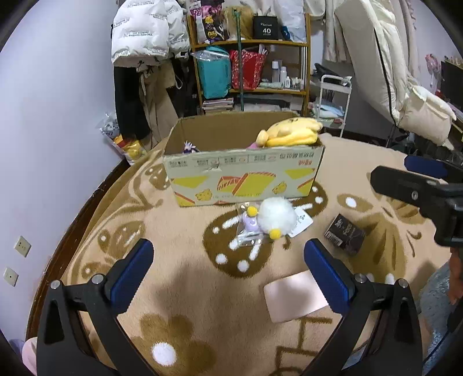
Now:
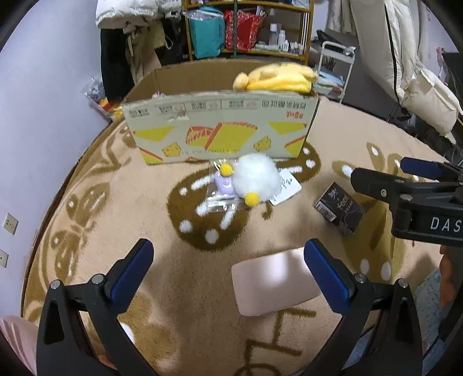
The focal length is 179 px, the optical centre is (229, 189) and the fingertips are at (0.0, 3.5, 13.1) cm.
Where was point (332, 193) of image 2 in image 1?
[338, 223]
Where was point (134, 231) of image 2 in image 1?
[174, 264]
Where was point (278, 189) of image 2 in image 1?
[294, 224]
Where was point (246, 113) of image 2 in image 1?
[267, 165]
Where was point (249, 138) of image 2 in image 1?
[269, 184]
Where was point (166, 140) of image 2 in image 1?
[200, 187]
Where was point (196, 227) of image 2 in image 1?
[230, 259]
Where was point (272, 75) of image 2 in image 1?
[287, 133]
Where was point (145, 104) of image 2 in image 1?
[184, 157]
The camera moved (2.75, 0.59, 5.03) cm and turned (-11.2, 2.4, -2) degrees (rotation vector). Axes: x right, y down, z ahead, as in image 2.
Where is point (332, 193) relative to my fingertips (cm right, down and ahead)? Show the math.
In image 1: (338, 223)
Lens distortion: too large to triangulate
Depth by eye ~ 20.7 cm
Right of the camera ~ 13.6 cm
Down from the camera ~ 0.6 cm
Offset = (right, down, depth) - fingertips = (13.6, 0.6, 20.7) - (0.0, 3.5, 13.1) = (13.6, -2.9, 7.6) cm
Is that point where the fingertips would close? no
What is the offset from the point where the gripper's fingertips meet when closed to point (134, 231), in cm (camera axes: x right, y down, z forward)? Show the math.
In image 1: (174, 264)
Lens distortion: too large to triangulate
Depth by eye ~ 20.5 cm
Right of the camera ~ -12.3 cm
Down from the camera ~ 5.6 cm
Offset = (right, down, depth) - fingertips = (-12.3, 5.6, 20.5) - (0.0, 3.5, 13.1) = (-12.3, 2.1, 7.4) cm
Is that point where the fingertips would close? no
